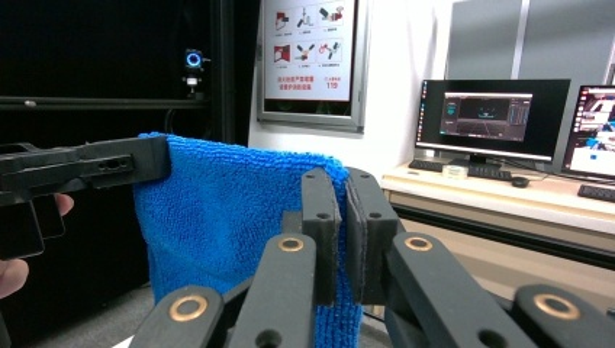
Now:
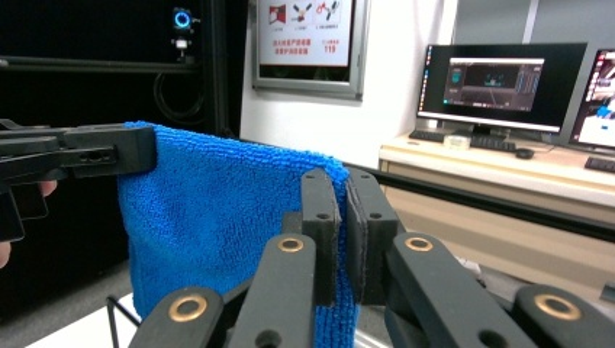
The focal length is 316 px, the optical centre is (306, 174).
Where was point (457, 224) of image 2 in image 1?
[459, 251]
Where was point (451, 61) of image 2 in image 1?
[446, 95]
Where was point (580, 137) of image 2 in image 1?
[572, 165]
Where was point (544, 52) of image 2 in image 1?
[532, 88]
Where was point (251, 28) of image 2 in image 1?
[257, 66]
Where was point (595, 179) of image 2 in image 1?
[588, 206]
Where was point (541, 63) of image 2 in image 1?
[530, 97]
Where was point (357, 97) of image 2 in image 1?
[359, 130]
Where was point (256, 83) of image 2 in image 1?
[260, 116]
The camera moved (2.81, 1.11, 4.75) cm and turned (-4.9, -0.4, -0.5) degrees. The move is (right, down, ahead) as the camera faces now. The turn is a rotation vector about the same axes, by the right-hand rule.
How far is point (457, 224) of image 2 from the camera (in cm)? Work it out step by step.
Match in image 1: (459, 251)
Lens distortion: small
Corrected for the turn = (459, 251) rotated by (4.9, 0.4, 0.5) degrees = (459, 224)
Parallax in x = 459 - 457 = 2 px, too small to triangulate
Depth by eye ~ 124.2 cm
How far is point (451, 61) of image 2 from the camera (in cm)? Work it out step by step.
Match in image 1: (446, 95)
Lens distortion: small
Corrected for the turn = (446, 95) rotated by (4.9, 0.4, 0.5) degrees = (453, 67)
Parallax in y = 67 - 61 = 6 px, too small to triangulate
Depth by eye ~ 145.0 cm
